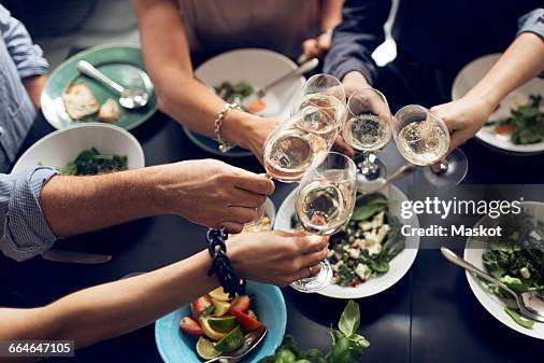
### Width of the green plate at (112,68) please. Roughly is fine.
0.2 m.

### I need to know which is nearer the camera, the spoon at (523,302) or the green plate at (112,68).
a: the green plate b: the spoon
b

